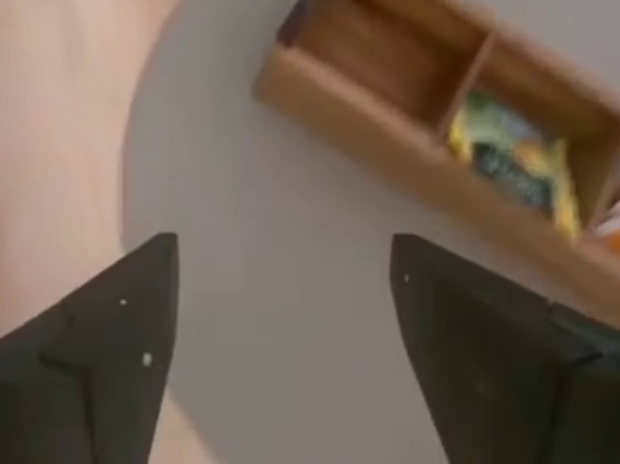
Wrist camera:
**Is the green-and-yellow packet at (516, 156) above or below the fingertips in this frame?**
In the frame, the green-and-yellow packet at (516, 156) is above the fingertips.

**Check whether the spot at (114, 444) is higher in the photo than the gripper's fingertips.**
No.

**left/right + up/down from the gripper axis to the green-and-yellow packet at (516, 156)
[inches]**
Shift 4.4 inches right and 1.1 inches down.

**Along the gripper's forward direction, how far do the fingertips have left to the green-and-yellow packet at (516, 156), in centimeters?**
That'd be 13.6 centimeters.

